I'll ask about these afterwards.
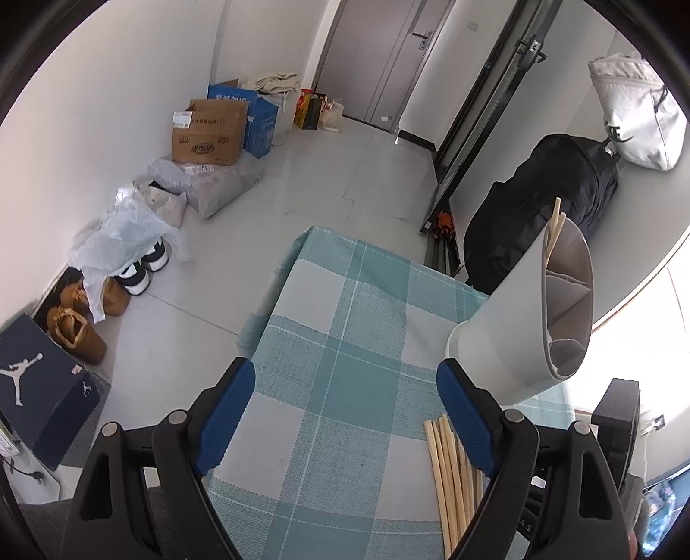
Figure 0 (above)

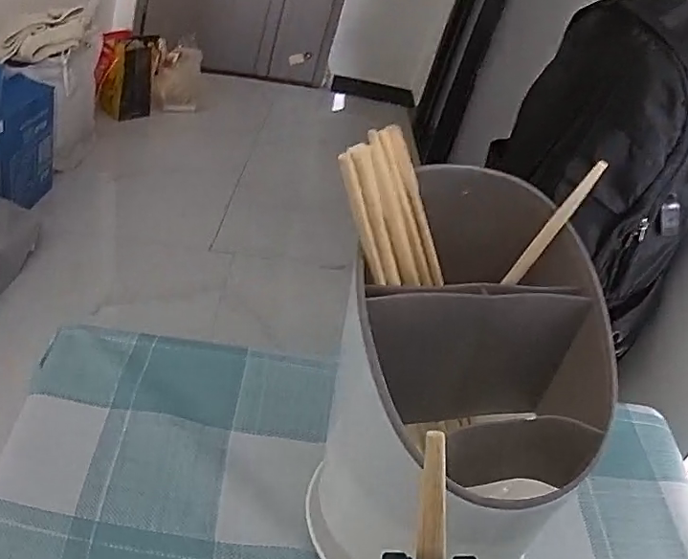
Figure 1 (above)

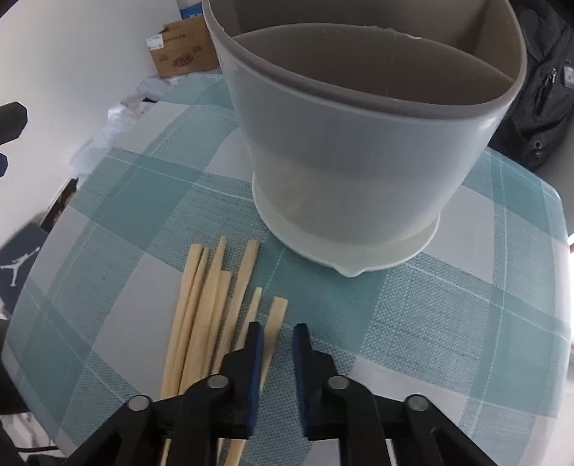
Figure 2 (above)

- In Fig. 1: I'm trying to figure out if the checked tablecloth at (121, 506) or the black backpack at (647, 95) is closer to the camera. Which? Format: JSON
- {"estimate": "checked tablecloth"}
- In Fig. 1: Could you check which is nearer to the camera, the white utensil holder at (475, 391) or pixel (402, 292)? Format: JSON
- {"estimate": "pixel (402, 292)"}
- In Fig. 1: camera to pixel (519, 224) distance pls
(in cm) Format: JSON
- {"estimate_cm": 24.8}
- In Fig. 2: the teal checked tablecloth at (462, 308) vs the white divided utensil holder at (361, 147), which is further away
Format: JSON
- {"estimate": "teal checked tablecloth"}
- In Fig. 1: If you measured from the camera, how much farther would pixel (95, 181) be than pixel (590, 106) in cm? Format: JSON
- {"estimate_cm": 93.7}
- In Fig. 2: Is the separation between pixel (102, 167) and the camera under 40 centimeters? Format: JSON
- {"estimate": true}
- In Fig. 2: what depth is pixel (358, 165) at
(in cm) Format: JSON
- {"estimate_cm": 6.9}
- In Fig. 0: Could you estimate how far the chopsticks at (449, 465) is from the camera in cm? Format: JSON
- {"estimate_cm": 18.5}
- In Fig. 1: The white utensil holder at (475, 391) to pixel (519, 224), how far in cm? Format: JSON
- {"estimate_cm": 7.6}
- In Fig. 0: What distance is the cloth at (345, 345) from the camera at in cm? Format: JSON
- {"estimate_cm": 23.4}
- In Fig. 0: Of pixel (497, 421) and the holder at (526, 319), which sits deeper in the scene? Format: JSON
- {"estimate": "holder at (526, 319)"}
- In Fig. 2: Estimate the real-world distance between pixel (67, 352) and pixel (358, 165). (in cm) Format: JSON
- {"estimate_cm": 19.6}
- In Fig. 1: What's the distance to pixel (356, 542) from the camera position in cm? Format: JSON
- {"estimate_cm": 23.2}
